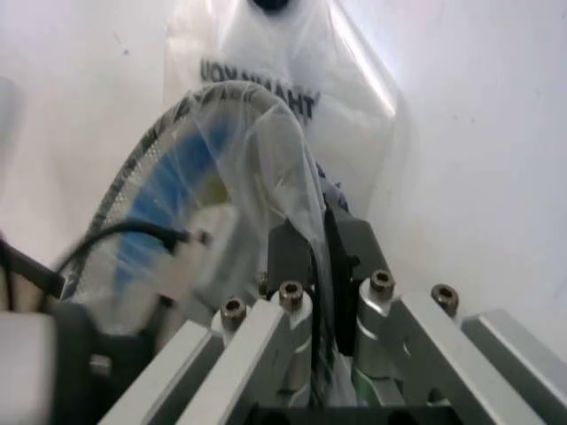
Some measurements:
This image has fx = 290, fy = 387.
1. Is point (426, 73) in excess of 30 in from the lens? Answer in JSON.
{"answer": false}
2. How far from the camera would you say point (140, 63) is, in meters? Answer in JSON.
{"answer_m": 0.430}
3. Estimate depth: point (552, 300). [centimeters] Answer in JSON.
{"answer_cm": 33.9}
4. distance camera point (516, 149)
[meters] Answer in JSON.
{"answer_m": 0.311}
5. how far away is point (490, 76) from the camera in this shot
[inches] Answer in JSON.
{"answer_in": 11.9}
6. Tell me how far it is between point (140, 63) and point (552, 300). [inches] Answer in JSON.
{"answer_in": 23.7}
